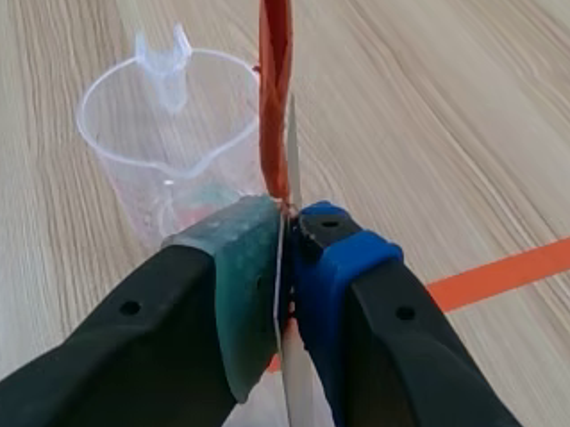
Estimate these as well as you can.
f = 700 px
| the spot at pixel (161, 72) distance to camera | 0.393 m |
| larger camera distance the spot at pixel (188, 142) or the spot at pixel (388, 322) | The spot at pixel (188, 142) |
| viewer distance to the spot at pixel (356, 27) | 0.538 m |
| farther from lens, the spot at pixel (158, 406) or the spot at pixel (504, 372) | The spot at pixel (504, 372) |
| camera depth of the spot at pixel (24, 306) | 0.391 m |
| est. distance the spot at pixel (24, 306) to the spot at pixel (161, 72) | 0.147 m |
